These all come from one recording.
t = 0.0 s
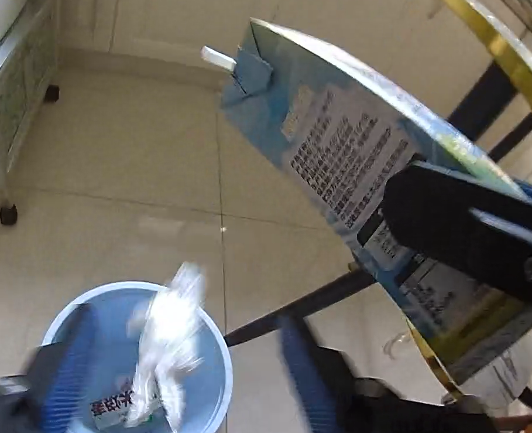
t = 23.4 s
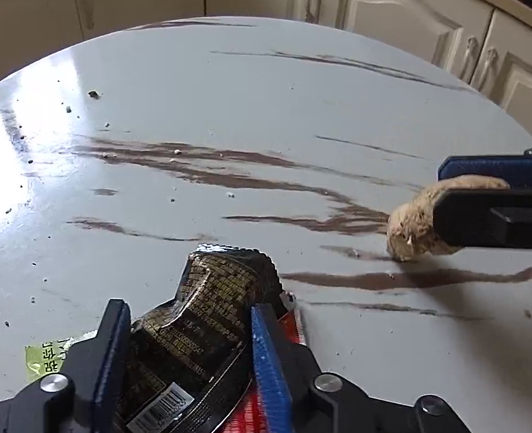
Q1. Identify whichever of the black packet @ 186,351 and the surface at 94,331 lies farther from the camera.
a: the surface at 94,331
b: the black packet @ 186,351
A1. a

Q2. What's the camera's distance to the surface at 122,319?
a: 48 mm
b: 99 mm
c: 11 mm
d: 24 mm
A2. b

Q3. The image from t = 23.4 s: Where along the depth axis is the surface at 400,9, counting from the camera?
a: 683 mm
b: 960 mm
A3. a

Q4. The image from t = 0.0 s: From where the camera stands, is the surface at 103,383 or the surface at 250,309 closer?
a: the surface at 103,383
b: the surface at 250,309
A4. a

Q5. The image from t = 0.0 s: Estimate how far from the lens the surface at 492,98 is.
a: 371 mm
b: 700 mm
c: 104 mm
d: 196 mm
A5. d

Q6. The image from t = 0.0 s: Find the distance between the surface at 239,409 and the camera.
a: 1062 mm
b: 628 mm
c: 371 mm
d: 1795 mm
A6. b

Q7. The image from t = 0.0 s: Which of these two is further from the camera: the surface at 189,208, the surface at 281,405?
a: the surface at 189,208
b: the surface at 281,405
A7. a

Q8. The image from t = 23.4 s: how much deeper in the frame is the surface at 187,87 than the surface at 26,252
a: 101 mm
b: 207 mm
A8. a

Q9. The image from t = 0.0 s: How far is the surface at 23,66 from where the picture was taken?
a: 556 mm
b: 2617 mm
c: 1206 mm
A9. a

